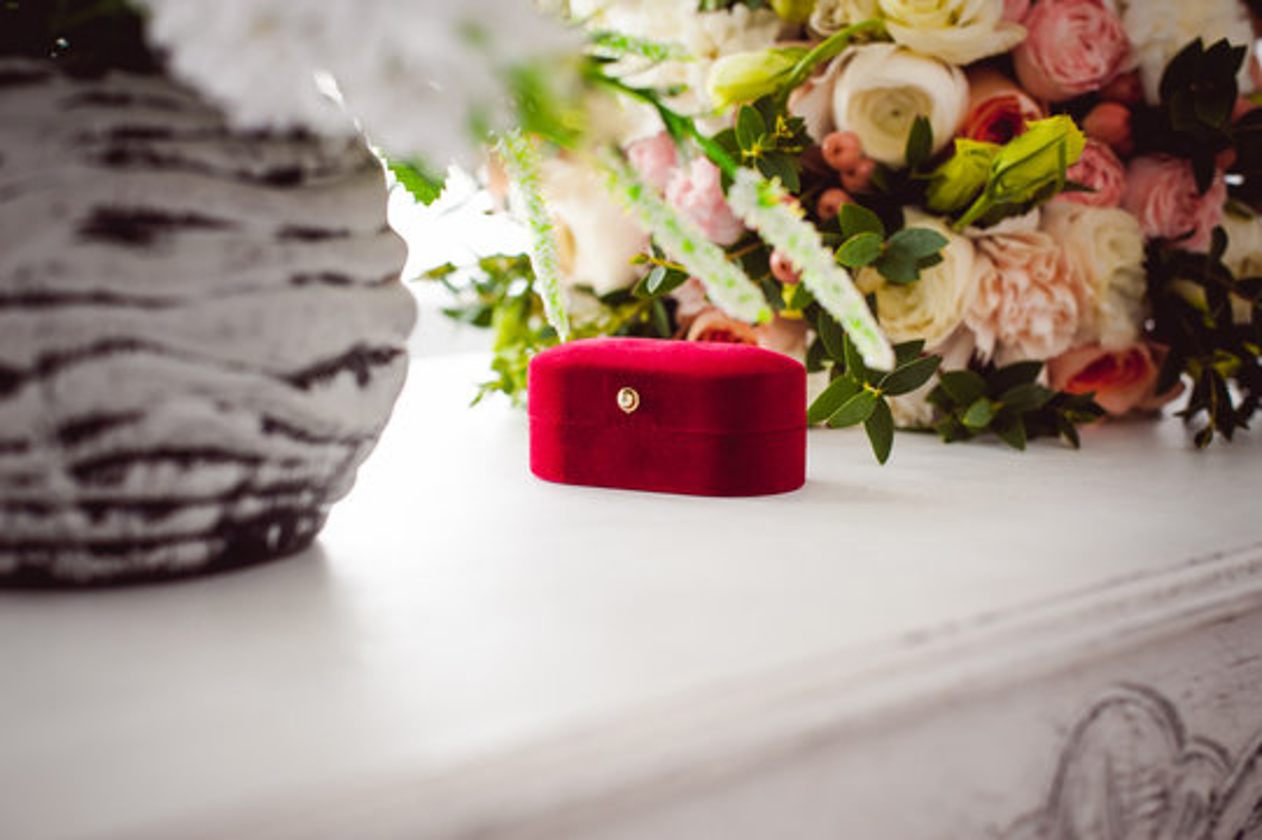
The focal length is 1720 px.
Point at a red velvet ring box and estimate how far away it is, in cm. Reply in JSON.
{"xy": [668, 416], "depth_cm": 57.4}
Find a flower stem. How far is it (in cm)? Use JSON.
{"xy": [537, 225], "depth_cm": 50.3}
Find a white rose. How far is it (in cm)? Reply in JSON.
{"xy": [1104, 269], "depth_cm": 65.8}
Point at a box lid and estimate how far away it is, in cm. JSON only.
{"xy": [668, 386], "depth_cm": 57.2}
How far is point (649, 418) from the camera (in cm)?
57.8
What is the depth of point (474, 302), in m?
0.778
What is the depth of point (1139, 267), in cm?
67.4
